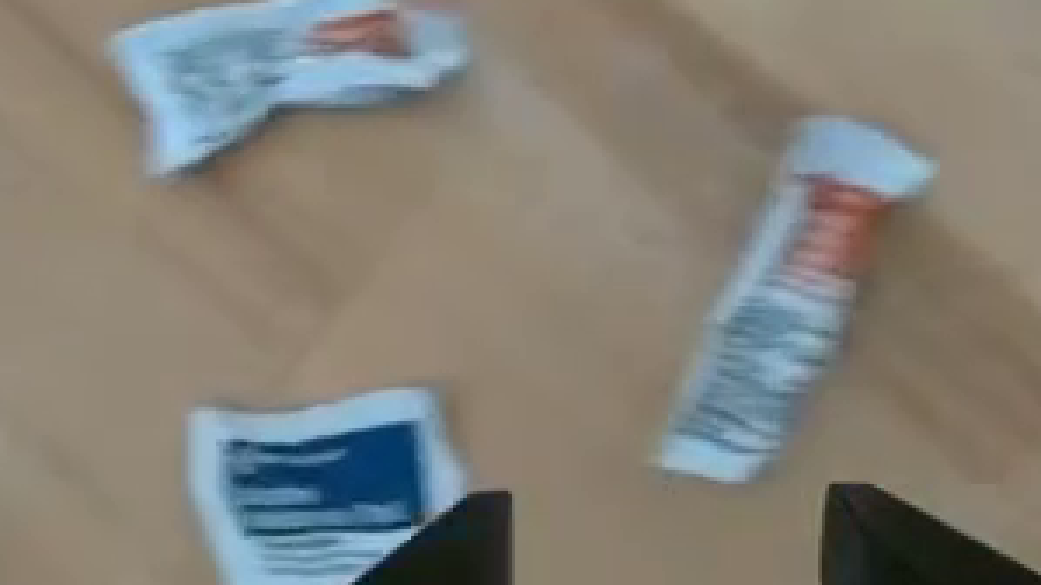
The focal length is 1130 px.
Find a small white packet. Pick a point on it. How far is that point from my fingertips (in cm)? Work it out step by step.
Where the fingertips would meet: pixel (664, 533), depth ~ 10.9 cm
Small white packet: pixel (854, 172), depth ~ 16.8 cm
Forward = object depth - fingertip depth = 16.8 - 10.9 = 5.9 cm
Right of the fingertips ~ 3.4 cm
Down from the fingertips ~ -4.4 cm
Total distance = sqrt(forward**2 + right**2 + down**2) = sqrt(5.9**2 + 3.4**2 + (-4.4)**2) = 8.1 cm
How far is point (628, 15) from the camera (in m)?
0.174
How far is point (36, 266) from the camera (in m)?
0.207
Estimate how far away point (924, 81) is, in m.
0.166
